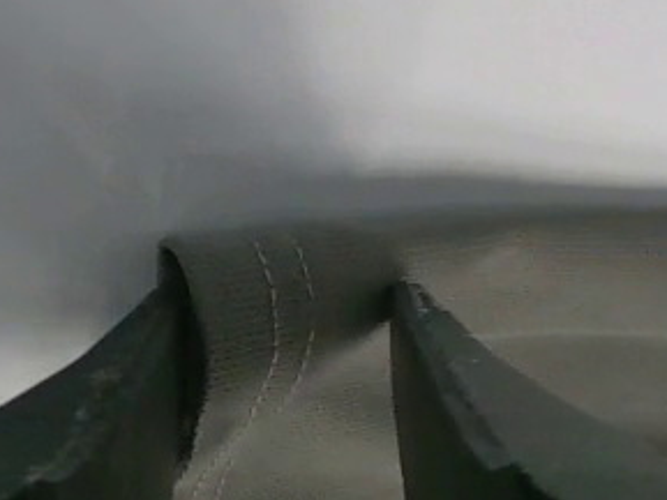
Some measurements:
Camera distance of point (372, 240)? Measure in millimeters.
162
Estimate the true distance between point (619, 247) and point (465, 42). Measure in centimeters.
7.1
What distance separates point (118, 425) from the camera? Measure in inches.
3.7
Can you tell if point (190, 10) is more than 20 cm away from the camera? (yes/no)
No
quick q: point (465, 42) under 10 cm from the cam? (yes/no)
No
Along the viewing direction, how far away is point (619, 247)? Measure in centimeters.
19.6
